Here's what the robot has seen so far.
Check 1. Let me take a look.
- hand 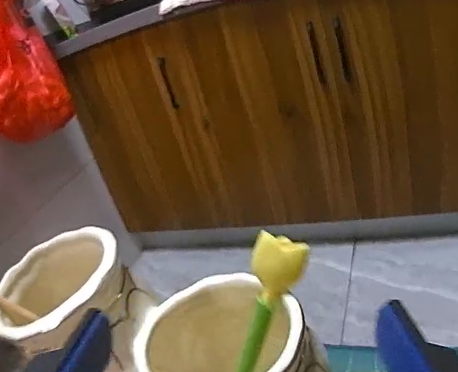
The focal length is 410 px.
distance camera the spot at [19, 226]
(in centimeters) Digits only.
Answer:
98.8
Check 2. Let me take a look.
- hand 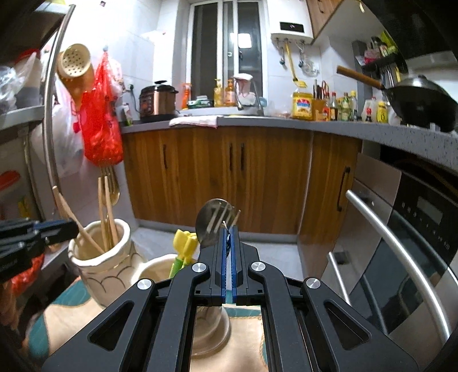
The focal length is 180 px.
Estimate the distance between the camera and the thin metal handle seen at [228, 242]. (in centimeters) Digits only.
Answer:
11.2
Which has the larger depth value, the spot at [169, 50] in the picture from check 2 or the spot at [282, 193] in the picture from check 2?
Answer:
spot at [169, 50] in the picture from check 2
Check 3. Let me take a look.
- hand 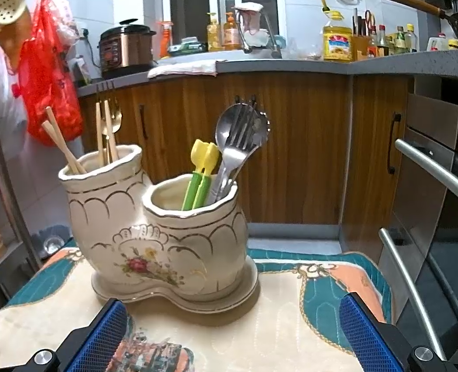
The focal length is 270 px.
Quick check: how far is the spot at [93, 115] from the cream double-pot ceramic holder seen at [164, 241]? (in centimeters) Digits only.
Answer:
113.9
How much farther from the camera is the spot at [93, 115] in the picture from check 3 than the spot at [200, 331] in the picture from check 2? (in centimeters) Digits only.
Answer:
98.5
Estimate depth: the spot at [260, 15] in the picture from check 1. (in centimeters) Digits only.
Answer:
89.7
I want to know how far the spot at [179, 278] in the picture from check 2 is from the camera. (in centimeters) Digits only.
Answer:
6.9
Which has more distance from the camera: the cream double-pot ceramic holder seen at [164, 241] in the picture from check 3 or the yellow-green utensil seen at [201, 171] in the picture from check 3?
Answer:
yellow-green utensil
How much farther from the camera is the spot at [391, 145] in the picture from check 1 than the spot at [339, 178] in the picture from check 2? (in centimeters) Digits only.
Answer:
43.9
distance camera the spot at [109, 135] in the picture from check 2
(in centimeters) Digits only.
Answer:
77.8
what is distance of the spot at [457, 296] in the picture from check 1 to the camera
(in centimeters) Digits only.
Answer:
86.2
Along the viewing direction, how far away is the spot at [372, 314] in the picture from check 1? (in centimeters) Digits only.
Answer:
91.6
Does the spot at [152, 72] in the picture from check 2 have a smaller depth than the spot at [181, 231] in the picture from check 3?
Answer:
No.
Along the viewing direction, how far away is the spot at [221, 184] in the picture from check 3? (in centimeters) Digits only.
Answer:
24.2
